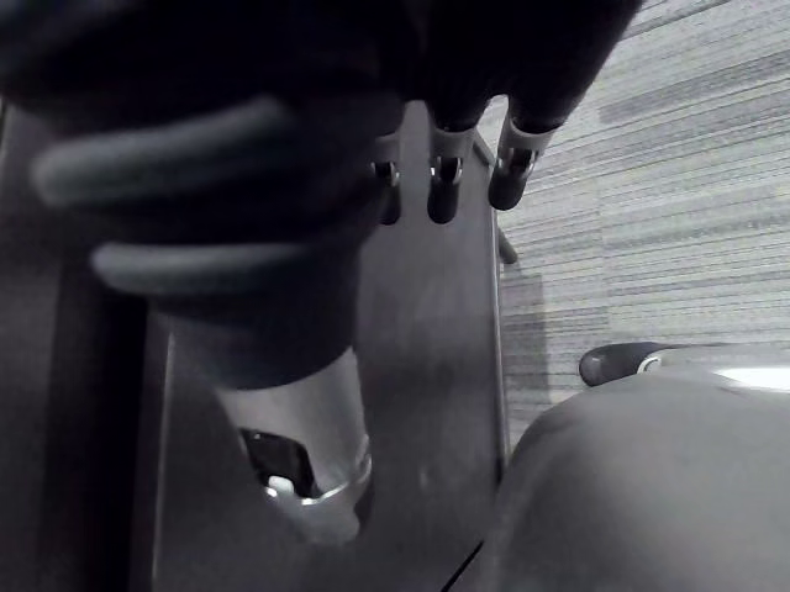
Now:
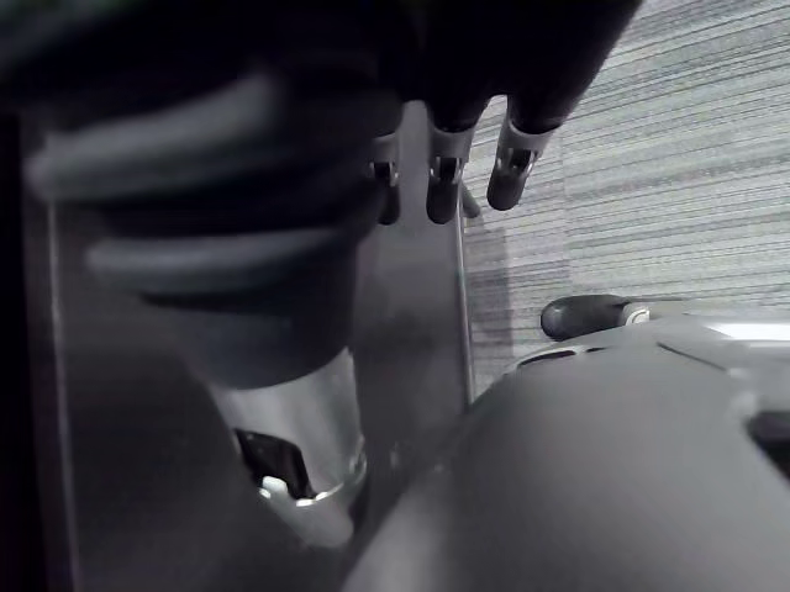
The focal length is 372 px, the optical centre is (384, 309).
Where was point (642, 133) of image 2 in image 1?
[680, 187]
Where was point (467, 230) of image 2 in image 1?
[503, 274]
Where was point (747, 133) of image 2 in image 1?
[789, 188]
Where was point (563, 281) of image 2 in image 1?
[602, 328]
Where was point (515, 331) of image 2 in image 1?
[552, 376]
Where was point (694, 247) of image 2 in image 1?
[739, 298]
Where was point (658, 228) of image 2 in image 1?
[701, 278]
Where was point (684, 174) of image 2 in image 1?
[725, 226]
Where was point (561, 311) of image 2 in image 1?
[599, 360]
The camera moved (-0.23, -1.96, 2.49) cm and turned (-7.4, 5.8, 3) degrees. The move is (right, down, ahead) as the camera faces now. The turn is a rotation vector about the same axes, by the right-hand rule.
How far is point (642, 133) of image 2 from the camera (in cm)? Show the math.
Match in image 1: (680, 187)
Lens distortion: small
With the camera's turn undone = (680, 187) rotated by (7.4, -5.8, -3) degrees = (629, 128)
Shift in x = 629 - 642 = -13 px
Pixels from centre = 629 - 384 = 245 px
Depth = (focal length * move right - pixels from centre * move ahead) / shift = (372 * (-0.23) - 245 * 2.49) / (-13) = (-85.56 - 610.05) / (-13) = -695.61 / (-13) = 53.5 cm
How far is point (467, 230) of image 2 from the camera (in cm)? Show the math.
Match in image 1: (503, 274)
Lens distortion: small
With the camera's turn undone = (503, 274) rotated by (7.4, -5.8, -3) degrees = (461, 221)
Shift in y = 221 - 230 = -9 px, too small to triangulate
Depth ~ 64.3 cm
